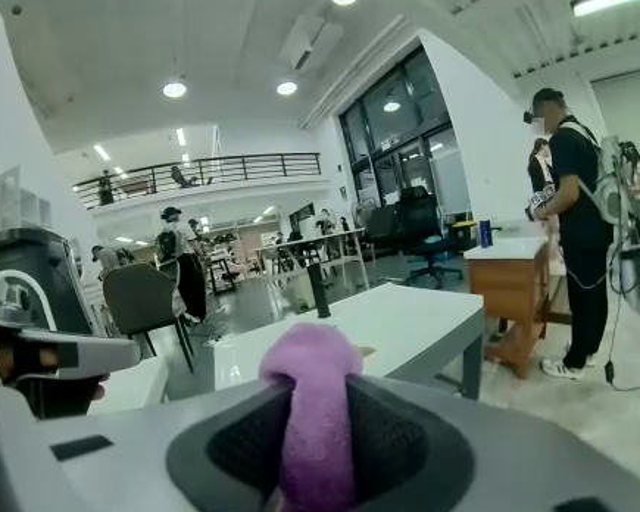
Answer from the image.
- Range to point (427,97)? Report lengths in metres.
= 3.571
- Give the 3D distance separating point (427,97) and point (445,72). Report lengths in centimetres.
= 74.7
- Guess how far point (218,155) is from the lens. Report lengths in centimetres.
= 519.3
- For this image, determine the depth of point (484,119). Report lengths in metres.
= 2.581
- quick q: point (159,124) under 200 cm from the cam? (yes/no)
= no
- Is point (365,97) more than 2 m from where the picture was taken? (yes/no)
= yes
